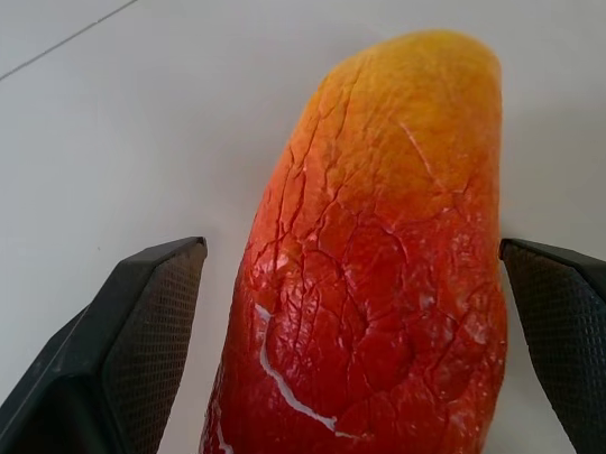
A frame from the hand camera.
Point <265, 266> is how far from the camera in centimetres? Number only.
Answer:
7.2
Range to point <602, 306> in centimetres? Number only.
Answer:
6.5
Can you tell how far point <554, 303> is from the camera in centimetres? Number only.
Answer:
7.5
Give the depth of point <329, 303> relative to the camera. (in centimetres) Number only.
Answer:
6.7
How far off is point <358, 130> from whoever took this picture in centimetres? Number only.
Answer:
7.8
